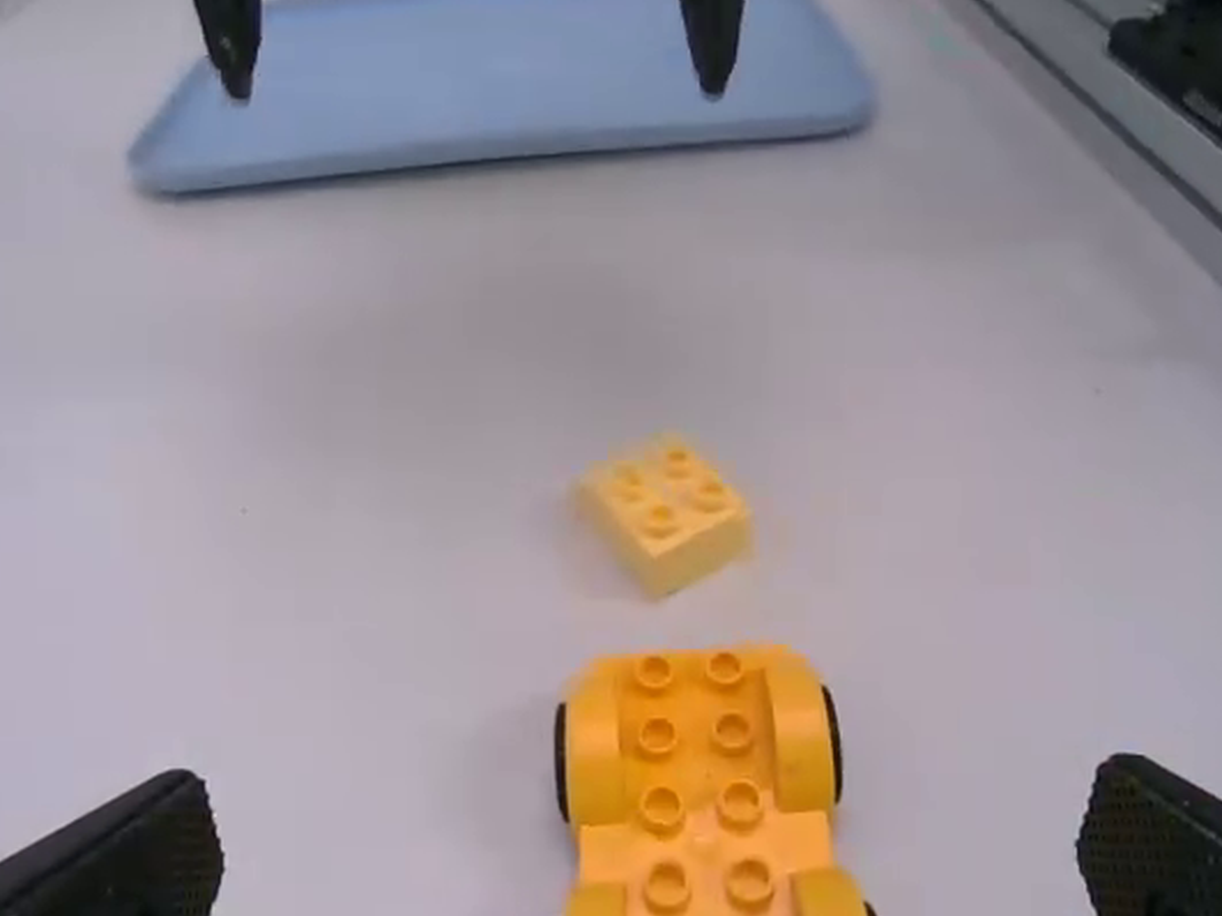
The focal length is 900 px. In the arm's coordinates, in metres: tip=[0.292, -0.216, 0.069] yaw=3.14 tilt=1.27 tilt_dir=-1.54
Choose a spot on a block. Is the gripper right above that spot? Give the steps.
Block: at (666, 514)
Where the gripper would land: below the picture
Gap right in the picture ≈ -0.005 m
Gap up in the picture ≈ 0.132 m
Picture right, in the arm's axes = (cos(yaw), sin(yaw)) = (cos(3.14), sin(3.14)) = (-1.000, 0.002)
Picture up, in the arm's axes = (-sin(yaw), cos(yaw)) = (-0.002, -1.000)
Move = gap right × picture right + gap up × picture up = -0.005 × (-1.000, 0.002) + 0.132 × (-0.002, -1.000) = (0.005, -0.132) m
Goal = tip + move = (0.292, -0.216) + (0.005, -0.132) = (0.297, -0.348) m
Length of the move = √(0.005² + (-0.132)²) = 0.132 m
Lined up (within 0.02 m)? 0.132 ≥ 0.02, so no
